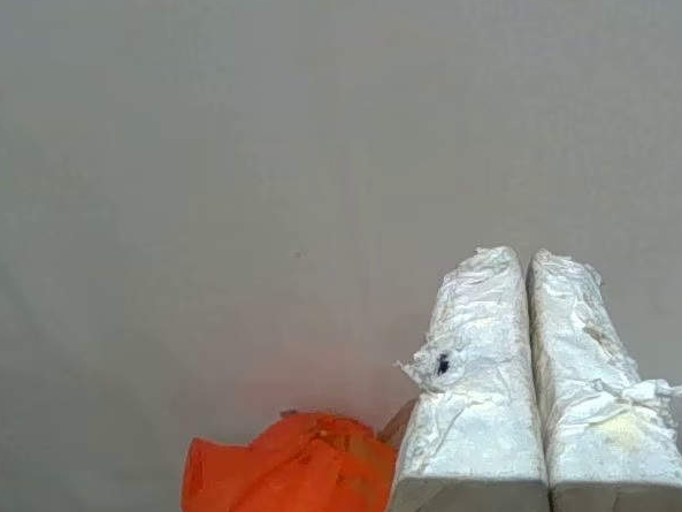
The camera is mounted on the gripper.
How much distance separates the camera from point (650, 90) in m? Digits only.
0.581

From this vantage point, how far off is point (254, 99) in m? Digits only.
0.621

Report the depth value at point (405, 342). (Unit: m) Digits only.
0.763

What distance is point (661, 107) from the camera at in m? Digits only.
0.588

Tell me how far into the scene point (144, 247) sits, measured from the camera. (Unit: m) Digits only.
0.720

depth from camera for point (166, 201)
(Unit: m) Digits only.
0.686

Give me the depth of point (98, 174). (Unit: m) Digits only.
0.676

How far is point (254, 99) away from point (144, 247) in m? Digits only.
0.190

